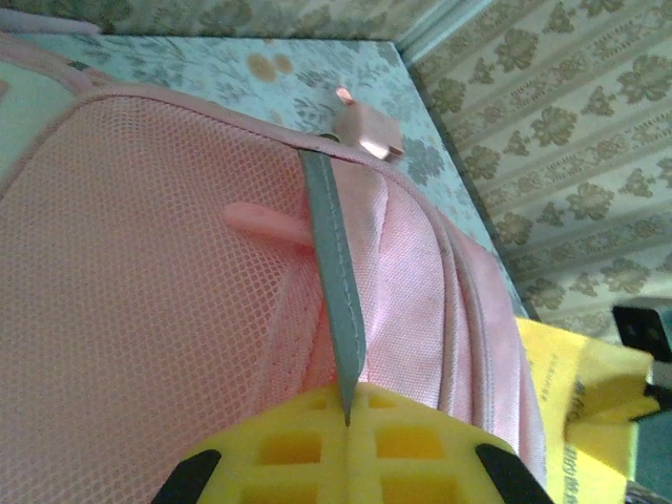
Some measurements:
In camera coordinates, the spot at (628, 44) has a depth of 58 centimeters.
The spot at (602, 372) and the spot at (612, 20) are 56 centimeters apart.
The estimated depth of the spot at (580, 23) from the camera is 61 centimeters.
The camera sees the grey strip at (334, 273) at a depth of 10 centimeters.
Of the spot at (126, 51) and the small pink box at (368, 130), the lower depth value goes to the spot at (126, 51).
